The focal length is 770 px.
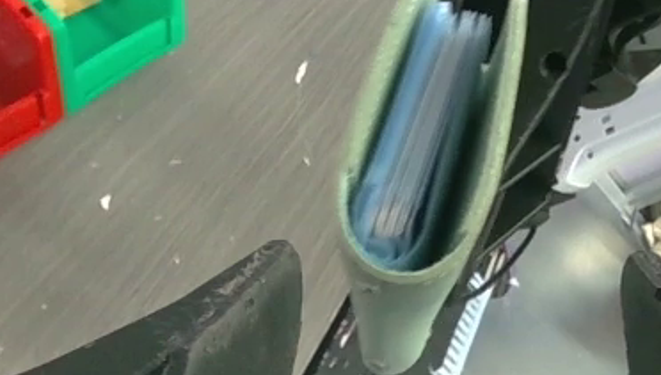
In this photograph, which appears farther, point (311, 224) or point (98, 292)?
point (311, 224)

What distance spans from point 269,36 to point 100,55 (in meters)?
0.201

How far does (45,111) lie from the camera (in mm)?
513

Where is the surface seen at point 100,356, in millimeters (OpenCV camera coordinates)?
(-25, 19, 93)

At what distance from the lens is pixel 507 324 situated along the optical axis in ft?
2.516

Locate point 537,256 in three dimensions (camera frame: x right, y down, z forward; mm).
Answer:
(234, 78, 845)

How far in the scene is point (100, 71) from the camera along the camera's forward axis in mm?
545

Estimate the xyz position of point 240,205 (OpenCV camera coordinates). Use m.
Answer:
(-0.067, 0.013, 0.627)

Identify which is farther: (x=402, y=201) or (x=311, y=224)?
(x=311, y=224)

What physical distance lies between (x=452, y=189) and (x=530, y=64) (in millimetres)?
89

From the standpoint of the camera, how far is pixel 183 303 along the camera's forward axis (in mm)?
110

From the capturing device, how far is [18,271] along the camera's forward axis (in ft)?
1.673

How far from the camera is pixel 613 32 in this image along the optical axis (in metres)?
0.340

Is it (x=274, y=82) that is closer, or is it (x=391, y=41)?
(x=391, y=41)

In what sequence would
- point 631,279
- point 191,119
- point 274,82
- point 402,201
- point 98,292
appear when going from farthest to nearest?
point 274,82 > point 191,119 > point 98,292 > point 402,201 > point 631,279

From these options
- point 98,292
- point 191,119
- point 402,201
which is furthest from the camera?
point 191,119

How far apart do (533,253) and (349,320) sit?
289 mm

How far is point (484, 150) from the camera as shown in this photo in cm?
15.3

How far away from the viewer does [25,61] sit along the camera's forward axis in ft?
1.642

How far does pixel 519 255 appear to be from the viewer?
78.2cm

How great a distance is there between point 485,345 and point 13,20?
19.28 inches

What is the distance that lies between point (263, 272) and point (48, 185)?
17.71 inches

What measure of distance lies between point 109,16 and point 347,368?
327 millimetres
